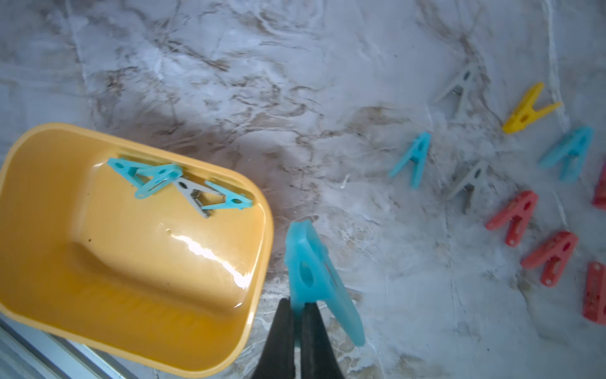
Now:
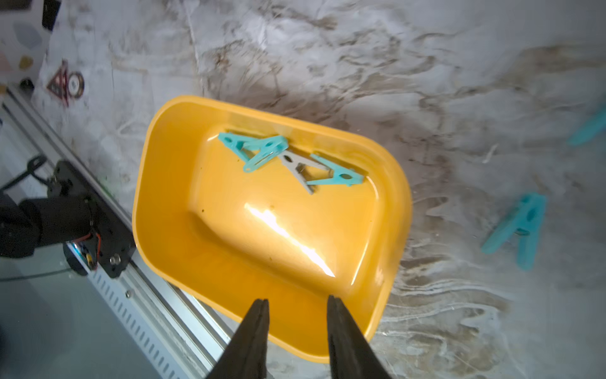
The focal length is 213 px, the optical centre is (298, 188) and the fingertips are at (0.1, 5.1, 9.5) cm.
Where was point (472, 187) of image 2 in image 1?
[335, 206]
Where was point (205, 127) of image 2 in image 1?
[91, 153]
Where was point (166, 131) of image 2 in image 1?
[34, 158]
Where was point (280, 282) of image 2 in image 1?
[177, 306]
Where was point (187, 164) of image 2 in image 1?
[67, 191]
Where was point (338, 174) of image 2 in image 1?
[230, 199]
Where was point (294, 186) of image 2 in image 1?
[189, 211]
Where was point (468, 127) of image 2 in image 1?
[330, 161]
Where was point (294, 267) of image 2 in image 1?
[192, 289]
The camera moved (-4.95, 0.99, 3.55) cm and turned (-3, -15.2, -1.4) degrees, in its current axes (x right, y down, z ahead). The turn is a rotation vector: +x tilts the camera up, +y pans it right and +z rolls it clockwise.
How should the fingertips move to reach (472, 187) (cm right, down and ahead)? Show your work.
In image 1: (335, 206)
Lens distortion: small
Without the rotation = (335, 206) rotated by (3, 15.2, 1.4) degrees = (397, 198)
Shift in x = 397 - 472 = -75 px
Pixels from centre = 397 - 298 = 99 px
Depth = (focal length * move right - pixels from centre * move ahead) / shift = (213 * (-4.95) - 99 * 3.55) / (-75) = (-1054.35 - 351.45) / (-75) = -1405.8 / (-75) = 18.7 cm
Right of the camera = (x - centre x) * depth / focal length = (472 - 298) * 18.7 / 213 = 15.3 cm
Down from the camera = (y - centre y) * depth / focal length = (187 - 188) * 18.7 / 213 = -0.1 cm
Offset = (right, down, depth) - fingertips = (15.3, -0.1, 18.7) - (0.1, 5.1, 9.5) = (15.2, -5.2, 9.2) cm
Is that point where the fingertips would close? no
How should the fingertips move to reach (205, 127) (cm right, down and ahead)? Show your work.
In image 1: (91, 153)
Lens distortion: small
Without the rotation = (91, 153) rotated by (3, 15.2, 1.4) degrees = (180, 145)
Shift in x = 180 - 205 = -25 px
Pixels from centre = 180 - 298 = -118 px
Depth = (focal length * move right - pixels from centre * move ahead) / shift = (213 * (-4.95) - (-118) * 3.55) / (-25) = (-1054.35 - (-418.9)) / (-25) = -635.45 / (-25) = 25.4 cm
Right of the camera ~ -11.1 cm
Down from the camera ~ -6.8 cm
Offset = (right, down, depth) - fingertips = (-11.1, -6.8, 25.4) - (0.1, 5.1, 9.5) = (-11.2, -11.9, 15.9) cm
Is that point where the fingertips would close? no
